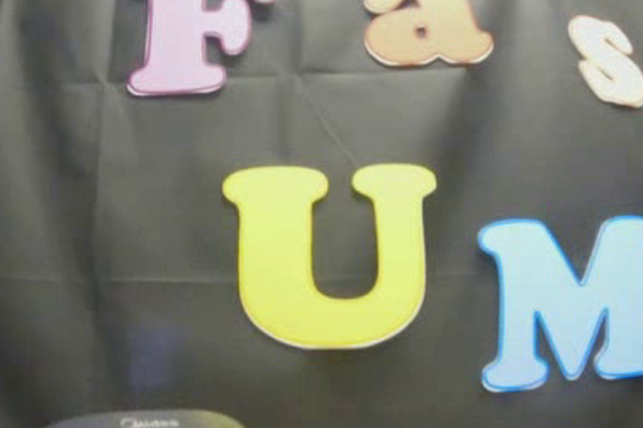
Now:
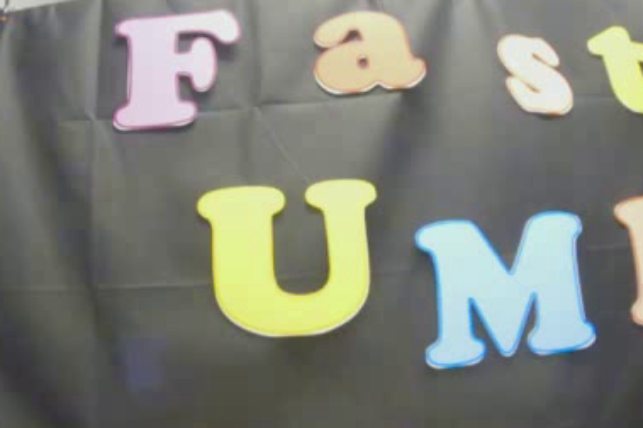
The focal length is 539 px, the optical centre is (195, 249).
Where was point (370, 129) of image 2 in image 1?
[429, 108]
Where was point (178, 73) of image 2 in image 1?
[206, 34]
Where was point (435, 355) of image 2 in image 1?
[492, 376]
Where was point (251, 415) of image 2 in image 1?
out of view
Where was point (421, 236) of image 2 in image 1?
[484, 236]
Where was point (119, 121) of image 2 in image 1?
[135, 85]
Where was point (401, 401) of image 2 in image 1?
[450, 427]
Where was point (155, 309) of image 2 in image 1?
[166, 308]
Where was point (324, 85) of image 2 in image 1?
[376, 55]
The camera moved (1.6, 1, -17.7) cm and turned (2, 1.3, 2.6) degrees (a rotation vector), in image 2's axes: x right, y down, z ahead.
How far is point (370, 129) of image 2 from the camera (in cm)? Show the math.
Match in image 1: (429, 108)
Lens distortion: too large to triangulate
Depth ≈ 107.0 cm
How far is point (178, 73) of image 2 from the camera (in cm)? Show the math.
Match in image 1: (206, 34)
Lens distortion: too large to triangulate
Depth ≈ 120.1 cm
